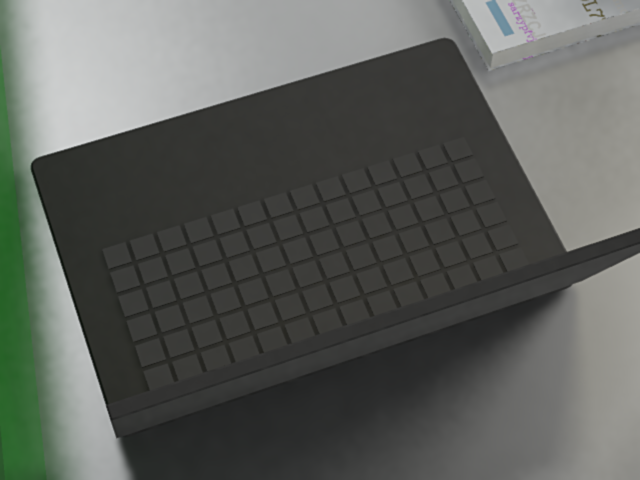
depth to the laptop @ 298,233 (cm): 91.4
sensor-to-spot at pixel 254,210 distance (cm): 92.3
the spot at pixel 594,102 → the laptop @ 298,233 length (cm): 24.5
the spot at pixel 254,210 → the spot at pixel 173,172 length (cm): 6.5
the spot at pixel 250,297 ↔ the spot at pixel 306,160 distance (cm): 11.4
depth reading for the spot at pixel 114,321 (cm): 88.1
